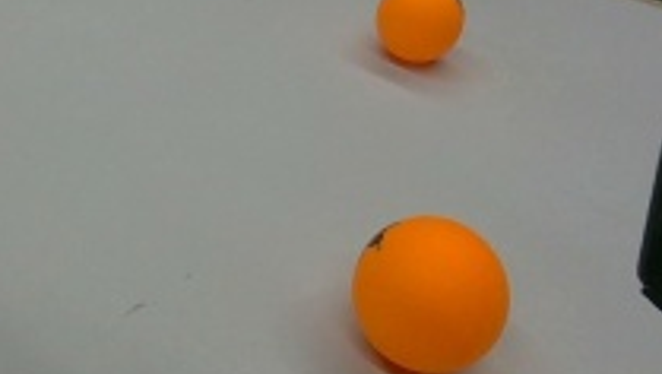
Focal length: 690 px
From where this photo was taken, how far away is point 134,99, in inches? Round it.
About 10 inches from the camera.
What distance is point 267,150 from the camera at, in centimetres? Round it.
Maybe 26 centimetres.
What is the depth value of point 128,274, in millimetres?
It's roughly 200 millimetres from the lens.
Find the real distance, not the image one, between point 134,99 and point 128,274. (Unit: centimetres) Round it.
Close to 9 centimetres.
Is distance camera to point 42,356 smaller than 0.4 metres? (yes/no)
yes
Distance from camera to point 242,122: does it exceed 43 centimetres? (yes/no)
no
